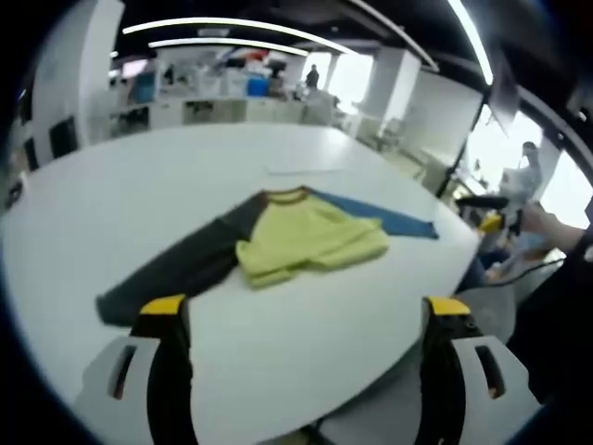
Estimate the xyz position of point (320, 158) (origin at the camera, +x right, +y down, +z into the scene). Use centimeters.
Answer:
(6.6, -24.3, 78.5)

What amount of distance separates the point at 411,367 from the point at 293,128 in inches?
47.05

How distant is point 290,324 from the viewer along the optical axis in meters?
0.268

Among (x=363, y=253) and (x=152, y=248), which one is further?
(x=363, y=253)

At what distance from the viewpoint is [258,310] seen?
0.275 meters

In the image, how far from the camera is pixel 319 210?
1.626ft

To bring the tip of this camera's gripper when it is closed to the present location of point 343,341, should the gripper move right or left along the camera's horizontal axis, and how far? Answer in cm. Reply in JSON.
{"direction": "right", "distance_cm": 6.4}

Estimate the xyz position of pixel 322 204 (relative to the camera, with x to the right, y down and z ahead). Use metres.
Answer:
(0.049, -0.037, 0.518)

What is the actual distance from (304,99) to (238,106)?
0.926 metres

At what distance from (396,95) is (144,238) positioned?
478.8cm

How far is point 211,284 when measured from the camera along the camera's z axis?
0.282 metres

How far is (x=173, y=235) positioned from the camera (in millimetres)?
333

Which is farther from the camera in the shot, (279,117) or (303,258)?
(279,117)

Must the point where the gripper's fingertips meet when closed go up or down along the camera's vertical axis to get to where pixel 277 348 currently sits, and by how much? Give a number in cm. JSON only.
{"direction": "down", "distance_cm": 13.3}

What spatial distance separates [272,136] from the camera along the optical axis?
0.884 metres

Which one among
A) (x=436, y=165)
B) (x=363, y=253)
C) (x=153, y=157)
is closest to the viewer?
(x=363, y=253)

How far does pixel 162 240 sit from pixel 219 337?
222 millimetres

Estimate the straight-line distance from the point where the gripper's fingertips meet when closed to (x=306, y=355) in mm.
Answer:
183

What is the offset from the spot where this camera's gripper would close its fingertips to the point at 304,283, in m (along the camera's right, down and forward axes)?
(0.003, 0.063, 0.208)

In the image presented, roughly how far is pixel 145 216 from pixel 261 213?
0.281 metres

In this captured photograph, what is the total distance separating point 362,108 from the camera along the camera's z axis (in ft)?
13.841

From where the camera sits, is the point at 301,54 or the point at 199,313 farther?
the point at 301,54

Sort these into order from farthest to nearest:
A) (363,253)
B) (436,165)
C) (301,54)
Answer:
(301,54)
(436,165)
(363,253)

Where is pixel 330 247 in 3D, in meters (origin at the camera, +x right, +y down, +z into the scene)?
(0.054, 0.060, 0.405)

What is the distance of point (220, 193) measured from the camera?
468 millimetres

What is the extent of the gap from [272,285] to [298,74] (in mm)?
6662

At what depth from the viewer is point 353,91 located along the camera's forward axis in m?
4.429
